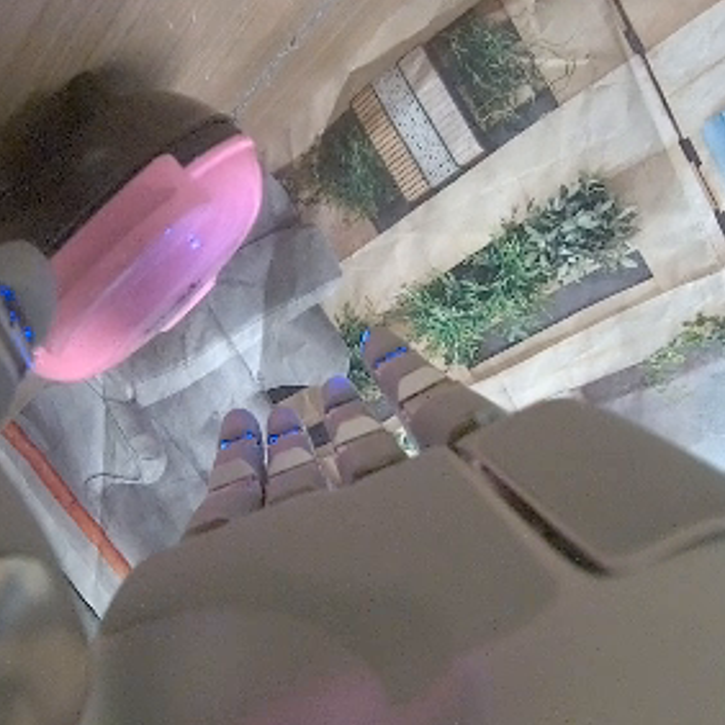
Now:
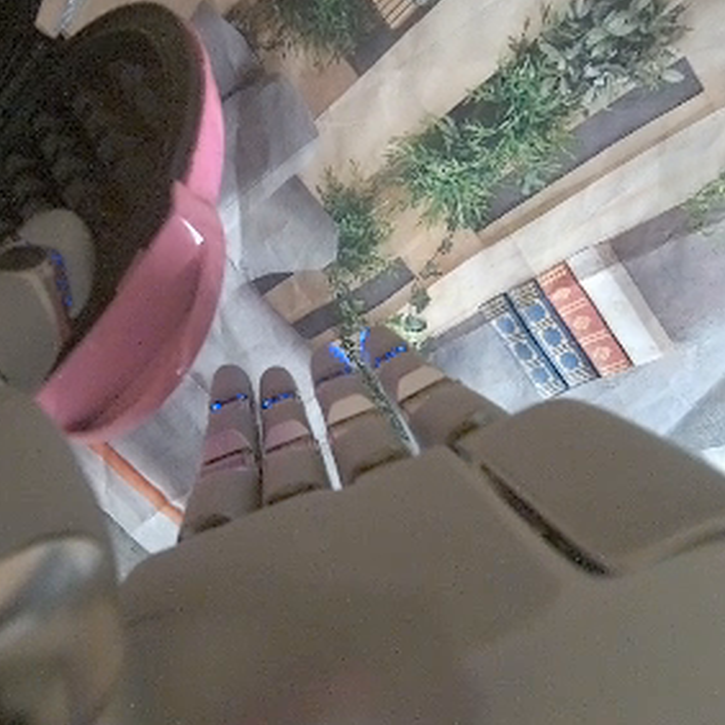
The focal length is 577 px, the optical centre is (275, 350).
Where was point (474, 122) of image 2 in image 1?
[470, 279]
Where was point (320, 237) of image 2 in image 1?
[333, 359]
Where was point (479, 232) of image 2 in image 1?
[471, 369]
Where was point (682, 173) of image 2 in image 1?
[638, 338]
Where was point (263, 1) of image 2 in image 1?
[306, 168]
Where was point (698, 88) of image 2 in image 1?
[648, 274]
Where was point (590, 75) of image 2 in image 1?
[564, 254]
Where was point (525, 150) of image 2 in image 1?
[512, 306]
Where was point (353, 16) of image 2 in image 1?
[378, 188]
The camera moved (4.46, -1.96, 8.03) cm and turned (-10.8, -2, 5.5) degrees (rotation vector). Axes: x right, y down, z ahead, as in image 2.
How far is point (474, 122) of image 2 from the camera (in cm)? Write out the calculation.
In image 1: (470, 279)
Lens distortion: small, but non-square pixels can throw off triangulation
Estimated depth: about 53.0 cm
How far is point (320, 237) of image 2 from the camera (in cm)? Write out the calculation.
In image 1: (333, 359)
Lens distortion: small, but non-square pixels can throw off triangulation
Estimated depth: about 63.2 cm
